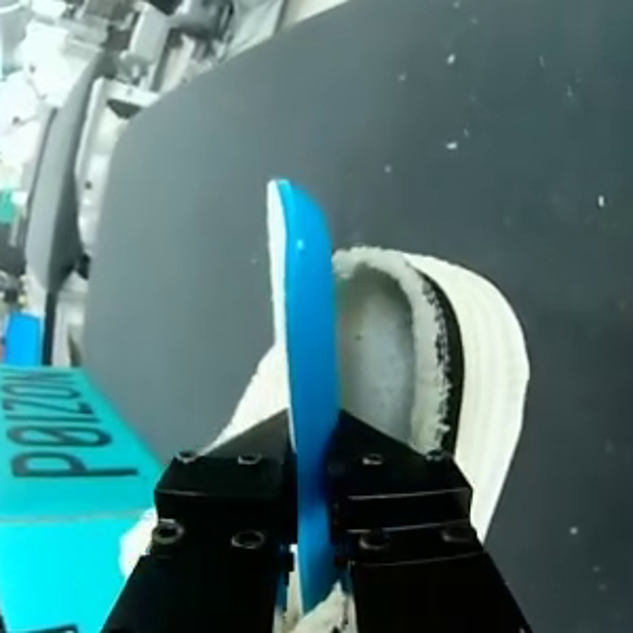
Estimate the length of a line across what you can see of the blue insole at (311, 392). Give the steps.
Physical size ≈ 1.1 cm
Opposite edges: (287, 395), (338, 390)
Apparent size = √((338 - 287)² + (395 - 390)²) = 51 px
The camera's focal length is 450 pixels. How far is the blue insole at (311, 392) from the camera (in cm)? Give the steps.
Depth = focal length · physical size / apparent size = 450 · 1.1 / 51 = 9.7 cm
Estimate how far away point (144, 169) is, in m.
0.47
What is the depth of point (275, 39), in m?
0.30
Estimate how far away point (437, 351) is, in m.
0.12
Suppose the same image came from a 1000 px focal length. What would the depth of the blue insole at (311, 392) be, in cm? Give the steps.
Depth = focal length · physical size / apparent size = 1000 · 1.1 / 51 = 21.6 cm
